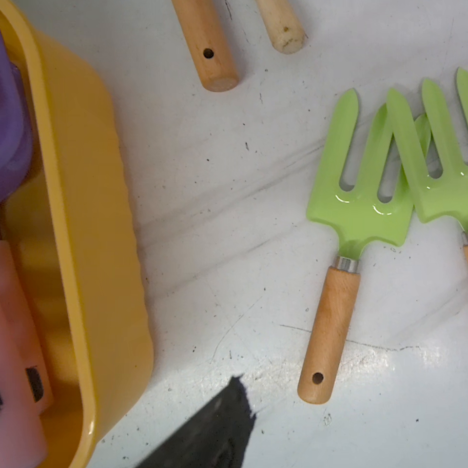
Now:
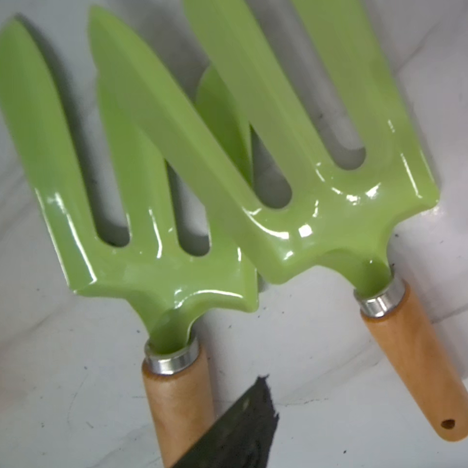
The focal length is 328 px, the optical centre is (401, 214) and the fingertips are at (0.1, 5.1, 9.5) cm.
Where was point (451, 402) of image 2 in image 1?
out of view
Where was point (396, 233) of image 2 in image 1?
out of view
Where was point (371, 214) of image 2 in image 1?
out of view
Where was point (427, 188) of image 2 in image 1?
out of view
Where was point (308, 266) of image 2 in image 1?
[440, 214]
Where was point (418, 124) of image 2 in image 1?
out of view
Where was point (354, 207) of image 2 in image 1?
out of view
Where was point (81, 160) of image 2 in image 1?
[350, 144]
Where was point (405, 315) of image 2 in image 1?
out of view
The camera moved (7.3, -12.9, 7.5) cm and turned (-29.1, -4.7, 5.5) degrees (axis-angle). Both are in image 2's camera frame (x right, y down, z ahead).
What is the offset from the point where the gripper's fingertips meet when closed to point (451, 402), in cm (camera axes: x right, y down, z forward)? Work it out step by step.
Match in image 1: out of view, so can't triangulate
Depth: about 13.8 cm
Right of the camera: about 2.1 cm
Down from the camera: about 7.4 cm
From the fingertips = (right, down, depth) - fingertips = (2.1, 7.4, 13.8) - (0.1, 5.1, 9.5) = (2.0, 2.3, 4.3) cm
Is that point where the fingertips would close? no
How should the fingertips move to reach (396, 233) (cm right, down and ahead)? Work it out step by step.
Match in image 1: out of view, so can't triangulate
Depth: about 12.5 cm
Right of the camera = (x - centre x) * depth / focal length = (396 - 401) * 12.5 / 328 = -0.2 cm
Down from the camera = (y - centre y) * depth / focal length = (233 - 214) * 12.5 / 328 = 0.7 cm
From the fingertips = (right, down, depth) - fingertips = (-0.2, 0.7, 12.5) - (0.1, 5.1, 9.5) = (-0.3, -4.4, 3.0) cm
Is that point where the fingertips would close? no
